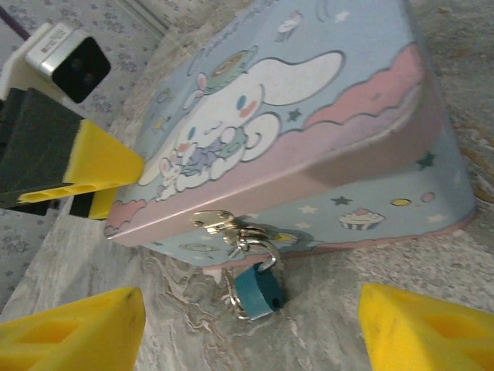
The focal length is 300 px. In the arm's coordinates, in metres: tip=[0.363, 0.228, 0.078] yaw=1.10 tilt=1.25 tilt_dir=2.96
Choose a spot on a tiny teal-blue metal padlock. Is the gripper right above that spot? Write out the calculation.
Tiny teal-blue metal padlock: at (259, 289)
Where the gripper would land: (346, 337)
Error right in the picture ≈ -0.031 m
Error up in the picture ≈ 0.023 m
Picture right, in the arm's axes = (cos(yaw), sin(yaw)) = (cos(1.10), sin(1.10)) = (0.454, 0.891)
Picture up, in the arm's axes = (-sin(yaw), cos(yaw)) = (-0.891, 0.454)
Move = error right × picture right + error up × picture up = -0.031 × (0.454, 0.891) + 0.023 × (-0.891, 0.454) = (-0.035, -0.017) m
New position = tip + move = (0.363, 0.228) + (-0.035, -0.017) = (0.328, 0.211) m
Length of the move = √((-0.035)² + (-0.017)²) = 0.039 m
Lined up (within 0.02 m)? 0.039 ≥ 0.02, so no
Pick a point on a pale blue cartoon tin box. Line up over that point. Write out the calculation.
Pale blue cartoon tin box: at (324, 100)
Where the gripper would land: (346, 337)
Error right in the picture ≈ 0.043 m, after correcting for the viewing angle (in raw pixels, the point is left of the landing spot)
Error up in the picture ≈ 0.047 m
Picture right, in the arm's axes = (cos(yaw), sin(yaw)) = (cos(1.10), sin(1.10)) = (0.454, 0.891)
Picture up, in the arm's axes = (-sin(yaw), cos(yaw)) = (-0.891, 0.454)
Move = error right × picture right + error up × picture up = 0.043 × (0.454, 0.891) + 0.047 × (-0.891, 0.454) = (-0.022, 0.060) m
New position = tip + move = (0.363, 0.228) + (-0.022, 0.060) = (0.341, 0.288) m
Length of the move = √((-0.022)² + 0.060²) = 0.064 m
Lined up before the move (within 0.02 m)? 0.064 ≥ 0.02, so no
